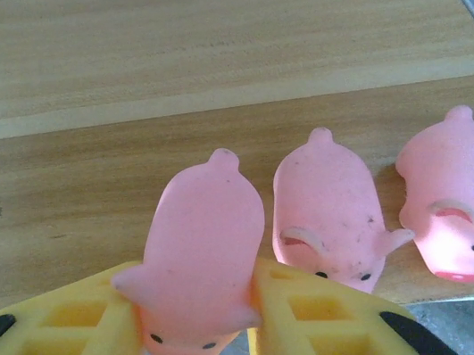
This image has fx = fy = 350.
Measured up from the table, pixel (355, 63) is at zero centimetres.
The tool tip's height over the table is two centimetres.
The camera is twelve centimetres above the table.
